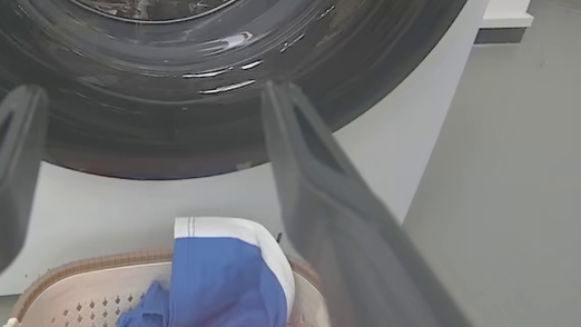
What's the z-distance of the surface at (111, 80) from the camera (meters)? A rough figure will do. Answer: about 0.45 m
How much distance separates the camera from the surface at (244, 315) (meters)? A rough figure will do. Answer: about 0.55 m
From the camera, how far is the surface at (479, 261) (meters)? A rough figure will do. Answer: about 0.85 m
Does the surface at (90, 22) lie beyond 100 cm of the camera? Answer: no
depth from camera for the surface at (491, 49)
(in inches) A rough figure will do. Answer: about 54 in
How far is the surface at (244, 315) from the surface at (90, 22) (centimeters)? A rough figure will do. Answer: about 31 cm
